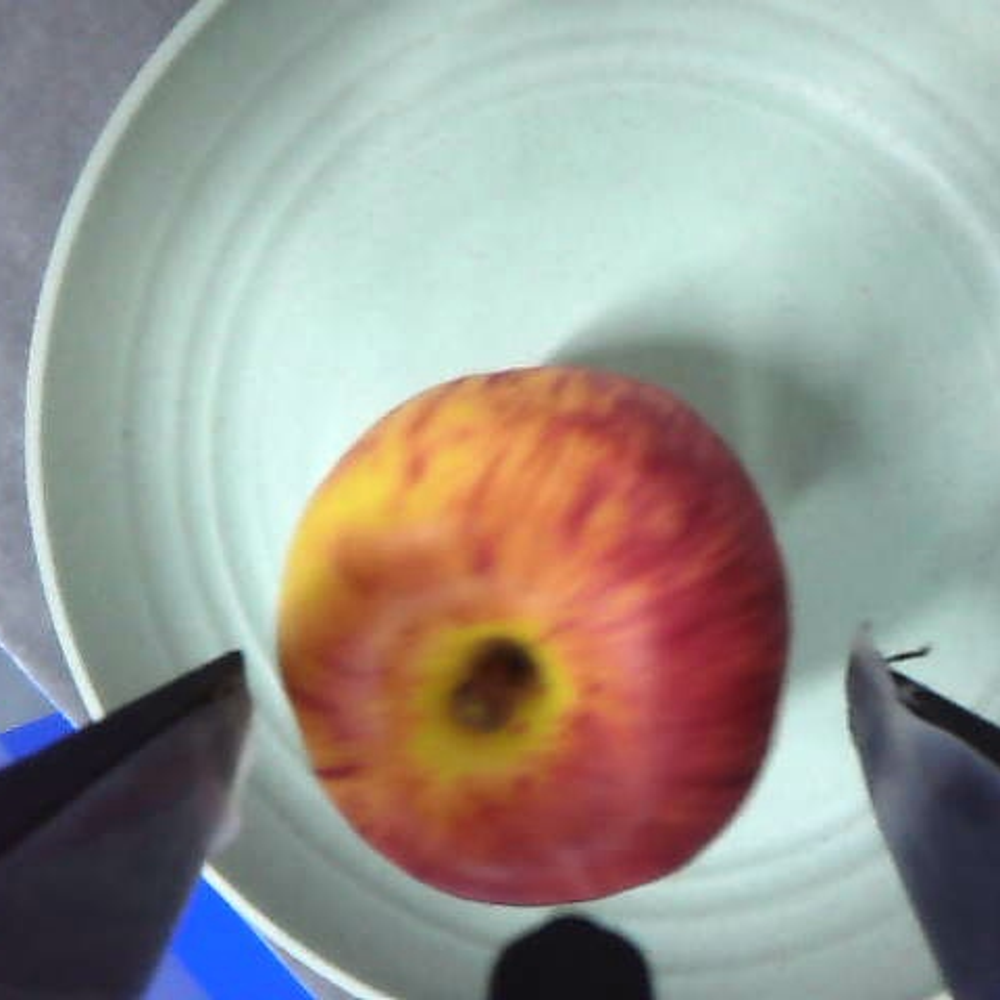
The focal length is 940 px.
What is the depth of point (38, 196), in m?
0.187
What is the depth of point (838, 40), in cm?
14.6
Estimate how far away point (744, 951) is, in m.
0.167
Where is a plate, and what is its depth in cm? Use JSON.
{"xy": [709, 253], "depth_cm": 15.7}
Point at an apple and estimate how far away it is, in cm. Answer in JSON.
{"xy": [536, 638], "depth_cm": 11.0}
